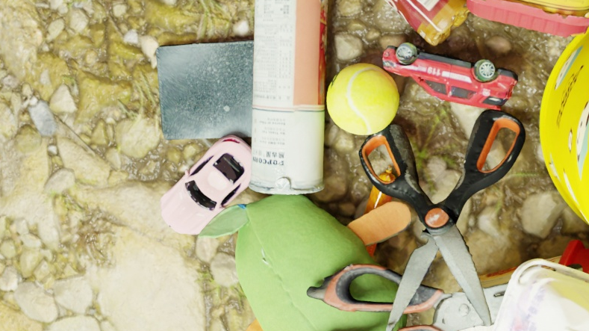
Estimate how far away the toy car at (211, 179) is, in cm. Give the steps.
Edges: (169, 226), (249, 146)
Real size ≈ 11.2 cm
Size in the image = √((249 − 169)² + (226 − 146)²) = 113 px
Focal length ≈ 680 px
Depth = focal length × real size ÷ size in the image = 680 × 11.2 ÷ 113 = 67.4 cm
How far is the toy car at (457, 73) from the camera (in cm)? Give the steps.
Edges: (382, 60), (513, 88)
Real size ≈ 11.9 cm
Size in the image = √((513 − 382)² + (88 − 60)²) = 134 px
Depth = focal length × real size ÷ size in the image = 680 × 11.9 ÷ 134 = 60.4 cm
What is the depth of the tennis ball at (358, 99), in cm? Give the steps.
Edges: (325, 100), (399, 100)
Real size ≈ 6.7 cm
Size in the image = 399 − 325 = 74 px
Depth = focal length × real size ÷ size in the image = 680 × 6.7 ÷ 74 = 61.6 cm
